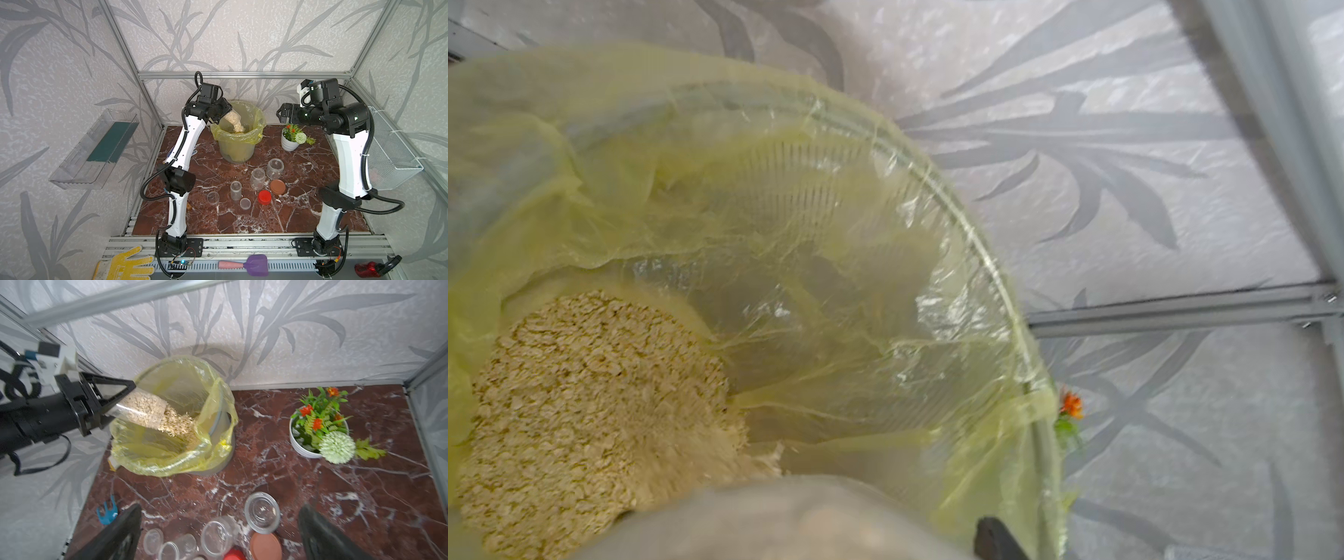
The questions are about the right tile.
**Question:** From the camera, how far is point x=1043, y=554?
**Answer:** 23 centimetres

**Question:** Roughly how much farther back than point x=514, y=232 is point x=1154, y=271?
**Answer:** 57 centimetres

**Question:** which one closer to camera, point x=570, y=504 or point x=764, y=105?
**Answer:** Point x=764, y=105

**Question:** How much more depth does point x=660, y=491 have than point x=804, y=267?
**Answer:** 6 centimetres

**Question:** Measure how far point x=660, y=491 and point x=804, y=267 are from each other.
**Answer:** 19 centimetres

